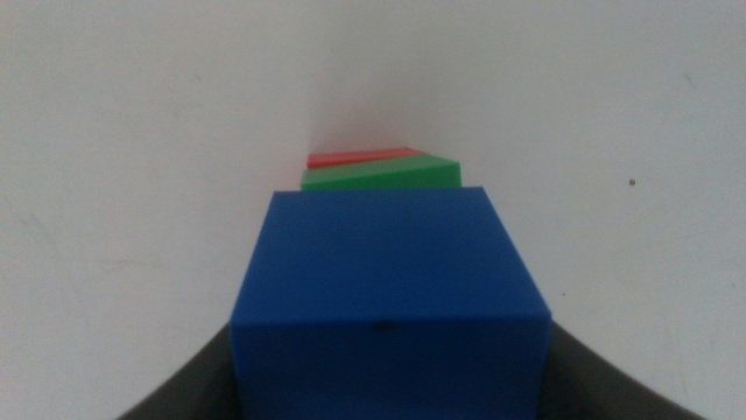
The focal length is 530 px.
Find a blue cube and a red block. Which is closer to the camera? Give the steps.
Blue cube: at (392, 319), depth ≈ 9.7 cm
Red block: at (324, 159), depth ≈ 24.3 cm
Compare the depths: 9.7 < 24.3
Closer: blue cube
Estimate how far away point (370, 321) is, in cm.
9.7
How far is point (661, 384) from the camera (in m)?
0.295
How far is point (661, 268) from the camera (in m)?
0.286
